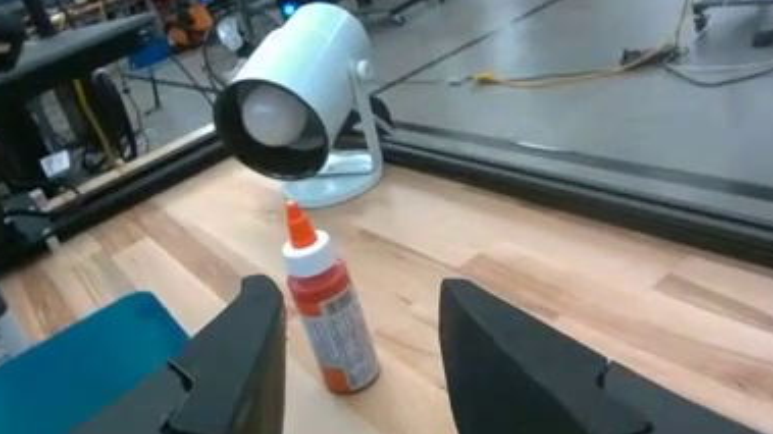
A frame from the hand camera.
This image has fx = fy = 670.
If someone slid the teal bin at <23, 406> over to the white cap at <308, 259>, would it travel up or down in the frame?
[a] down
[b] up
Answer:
[b]
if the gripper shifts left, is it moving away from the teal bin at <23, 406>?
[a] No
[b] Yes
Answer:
[a]
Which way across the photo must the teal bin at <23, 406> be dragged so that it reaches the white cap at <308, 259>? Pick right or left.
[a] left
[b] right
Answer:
[b]
